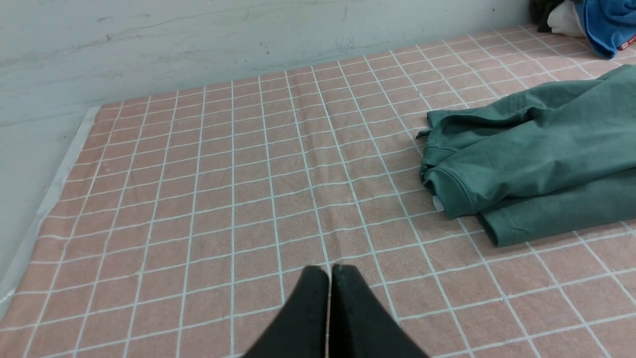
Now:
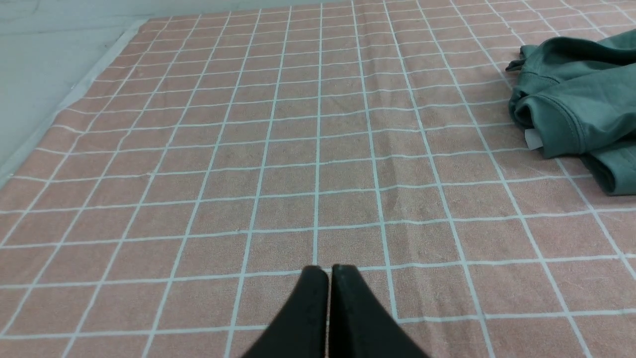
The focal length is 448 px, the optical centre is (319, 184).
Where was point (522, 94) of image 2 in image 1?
[428, 166]
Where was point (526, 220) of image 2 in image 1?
[438, 276]
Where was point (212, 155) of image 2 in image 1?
[188, 247]
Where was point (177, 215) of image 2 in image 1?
[169, 309]
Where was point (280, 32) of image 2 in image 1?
[227, 110]
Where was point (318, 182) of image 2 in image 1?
[280, 262]
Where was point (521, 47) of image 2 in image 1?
[428, 113]
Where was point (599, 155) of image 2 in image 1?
[486, 215]
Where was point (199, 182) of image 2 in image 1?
[182, 275]
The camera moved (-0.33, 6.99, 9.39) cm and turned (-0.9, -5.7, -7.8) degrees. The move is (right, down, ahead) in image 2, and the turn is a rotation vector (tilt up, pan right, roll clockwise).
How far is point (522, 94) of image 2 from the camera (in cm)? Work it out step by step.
Same point in image 1: (428, 166)
Lens distortion: small
Without the rotation = (428, 166) rotated by (0.9, 5.7, 7.8) degrees = (478, 177)
Disparity in y = 177 − 94 = 83 px
Pixels from centre = 177 − 184 = -7 px
Depth = (focal length × move down − pixels from centre × move ahead) ÷ disparity = (448 × 6.99 − (-7) × 9.39) ÷ 83 = (3131.52 − (-65.73)) ÷ 83 = 3197.25 ÷ 83 = 38.5 cm
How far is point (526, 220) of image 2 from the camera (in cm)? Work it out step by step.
Same point in image 1: (438, 276)
Lens distortion: small
Without the rotation = (438, 276) rotated by (0.9, 5.7, 7.8) degrees = (473, 290)
Disparity in y = 290 − 220 = 70 px
Pixels from centre = 290 − 184 = 106 px
Depth = (focal length × move down − pixels from centre × move ahead) ÷ disparity = (448 × 6.99 − 106 × 9.39) ÷ 70 = (3131.52 − 995.34) ÷ 70 = 2136.18 ÷ 70 = 30.5 cm
